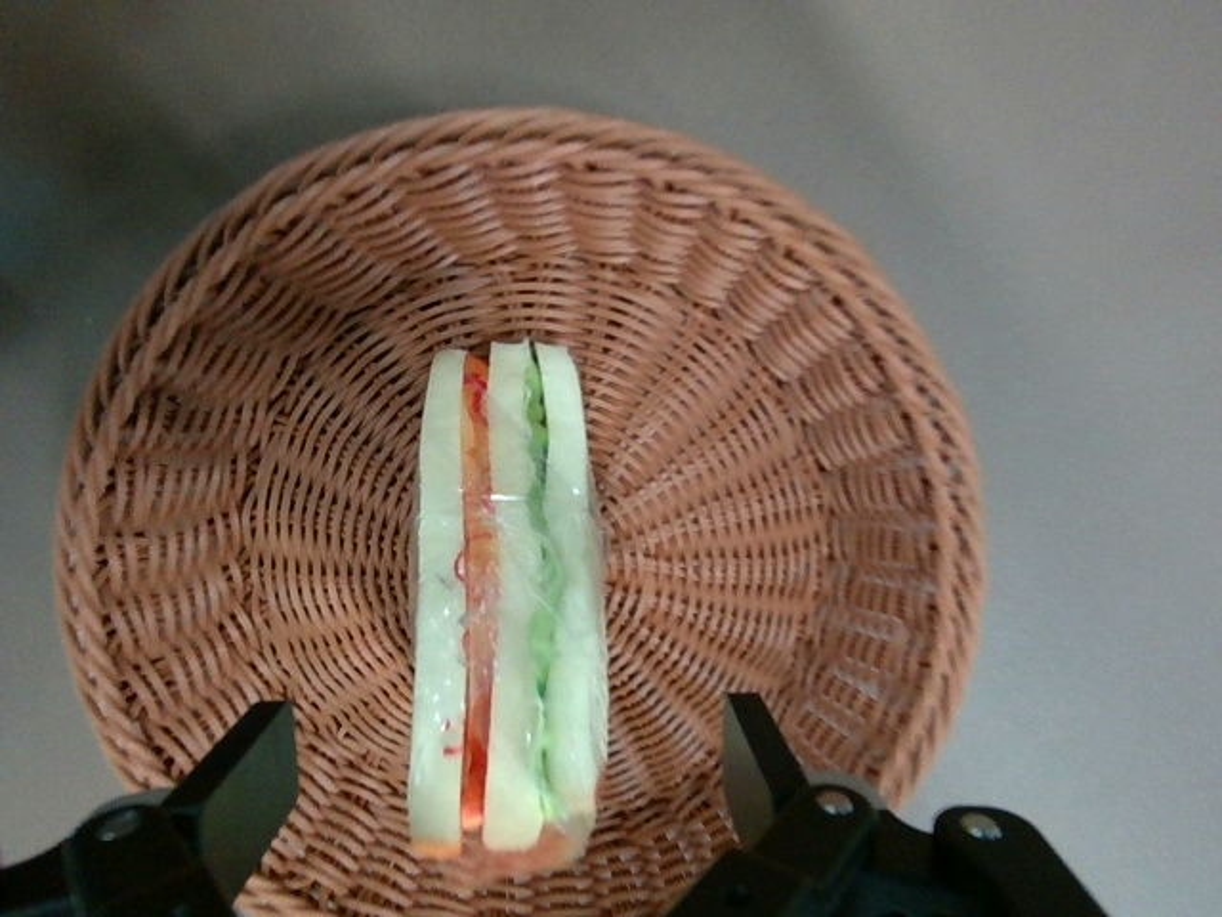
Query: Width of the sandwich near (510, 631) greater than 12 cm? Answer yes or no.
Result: No.
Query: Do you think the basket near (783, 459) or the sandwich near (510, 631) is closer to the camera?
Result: The nearer one is the sandwich.
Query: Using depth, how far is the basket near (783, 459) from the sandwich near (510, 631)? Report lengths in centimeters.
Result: About 13.2 cm.
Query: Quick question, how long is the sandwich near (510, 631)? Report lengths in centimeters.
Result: I'd guess 15.3 cm.
